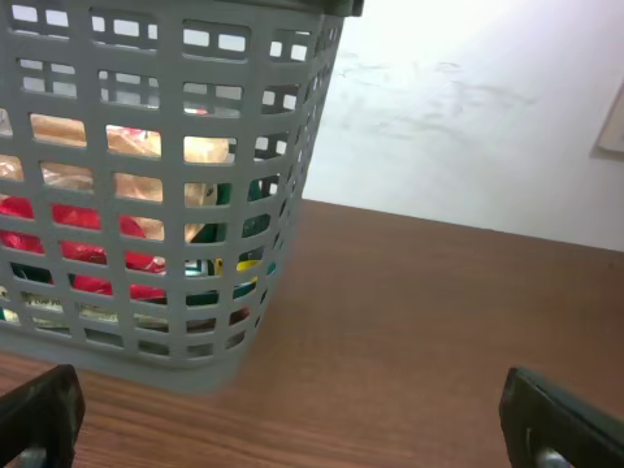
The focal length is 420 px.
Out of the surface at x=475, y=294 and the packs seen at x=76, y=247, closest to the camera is the packs seen at x=76, y=247.
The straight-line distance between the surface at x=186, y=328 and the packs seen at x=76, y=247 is 7.9 cm.
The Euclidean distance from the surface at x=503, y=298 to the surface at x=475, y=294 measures 3.2 cm.
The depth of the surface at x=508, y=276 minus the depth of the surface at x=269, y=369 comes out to 19.0 cm.
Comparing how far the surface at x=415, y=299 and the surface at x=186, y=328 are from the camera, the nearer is the surface at x=186, y=328.
